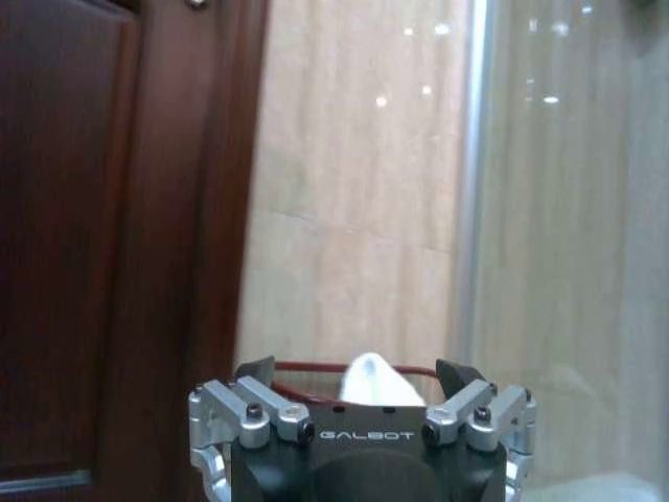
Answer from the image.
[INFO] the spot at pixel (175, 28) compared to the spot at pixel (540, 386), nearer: the spot at pixel (175, 28)
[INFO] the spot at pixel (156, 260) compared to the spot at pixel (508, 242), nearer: the spot at pixel (156, 260)
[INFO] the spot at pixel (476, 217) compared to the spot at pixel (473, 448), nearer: the spot at pixel (473, 448)
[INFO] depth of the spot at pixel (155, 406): 64cm
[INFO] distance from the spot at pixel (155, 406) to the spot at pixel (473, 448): 67cm
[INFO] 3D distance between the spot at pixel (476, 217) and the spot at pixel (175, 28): 73cm
